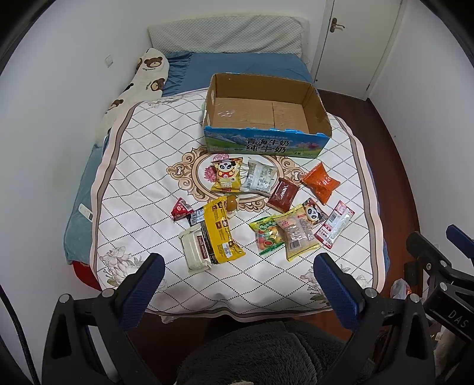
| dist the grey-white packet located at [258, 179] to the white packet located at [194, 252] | 21.8 cm |
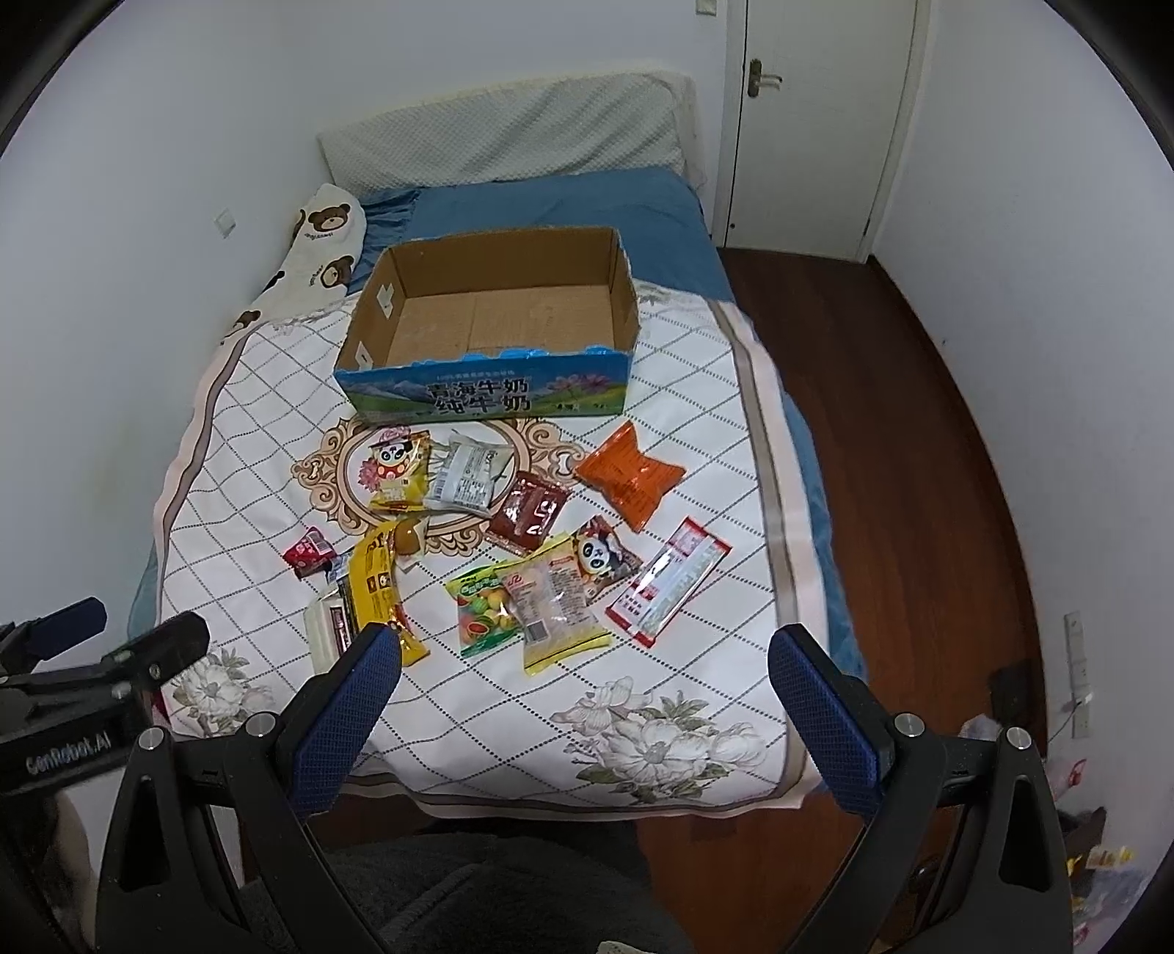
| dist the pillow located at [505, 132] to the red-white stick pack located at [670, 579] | 195.4 cm |
